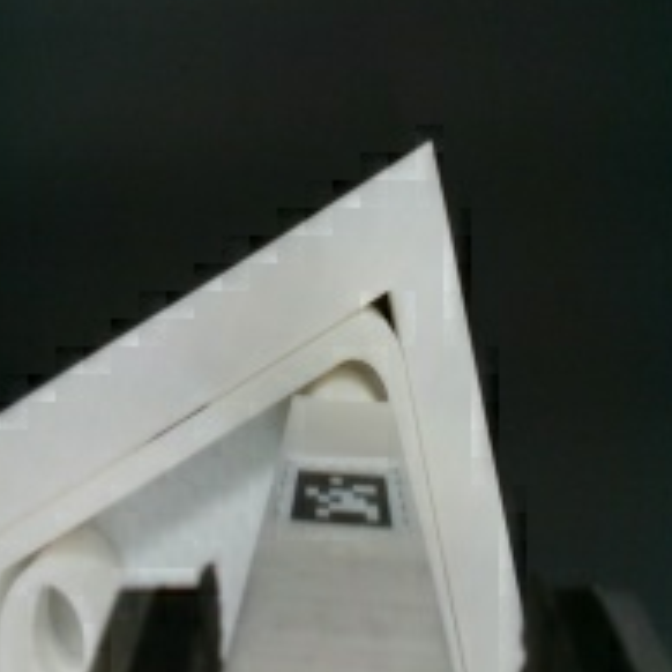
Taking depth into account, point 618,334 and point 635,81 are 2.0 in apart.
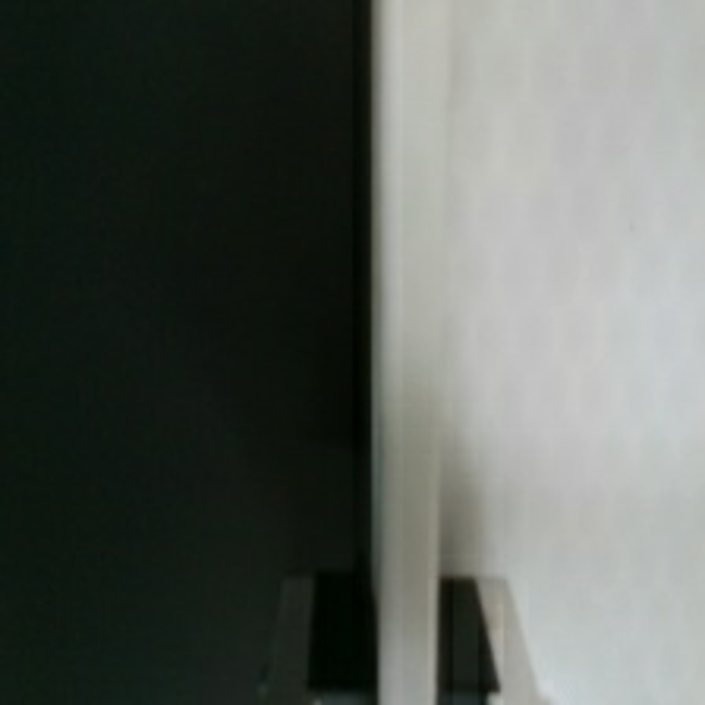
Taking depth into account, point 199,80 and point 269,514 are 1.8 in apart.
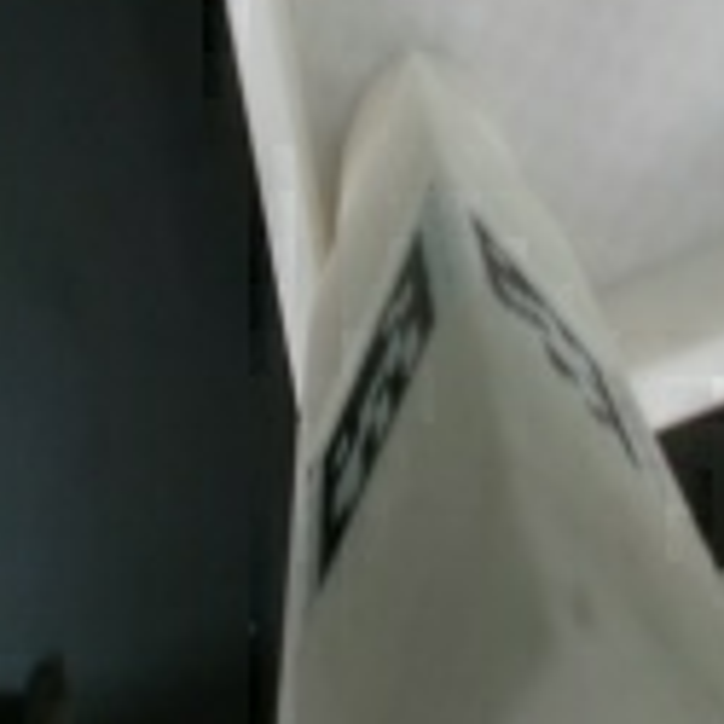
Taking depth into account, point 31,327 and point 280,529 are 2.1 in apart.
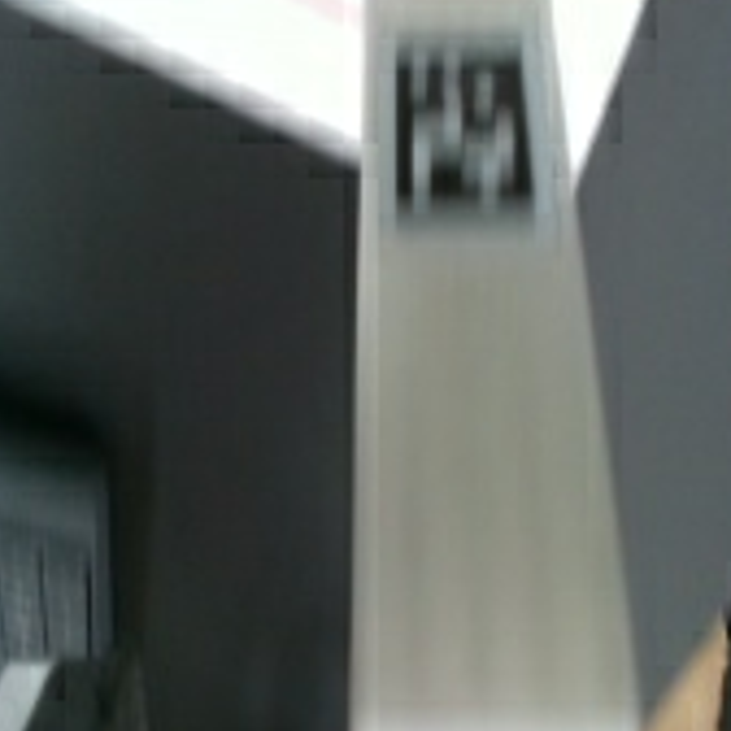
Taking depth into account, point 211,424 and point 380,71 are 7.5 in apart.
